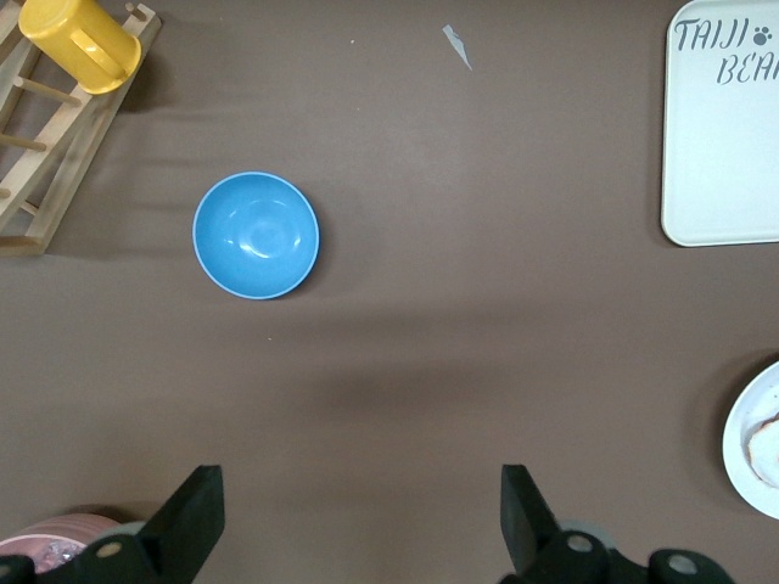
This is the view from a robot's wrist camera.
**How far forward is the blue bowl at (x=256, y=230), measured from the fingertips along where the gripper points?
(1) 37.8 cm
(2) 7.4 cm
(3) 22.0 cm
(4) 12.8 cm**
(1)

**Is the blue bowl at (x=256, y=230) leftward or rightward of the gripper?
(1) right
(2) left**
(2)

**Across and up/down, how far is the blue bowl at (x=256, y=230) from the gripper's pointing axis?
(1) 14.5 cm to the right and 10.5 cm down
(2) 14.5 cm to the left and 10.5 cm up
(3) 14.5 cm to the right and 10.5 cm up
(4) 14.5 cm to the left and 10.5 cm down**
(2)

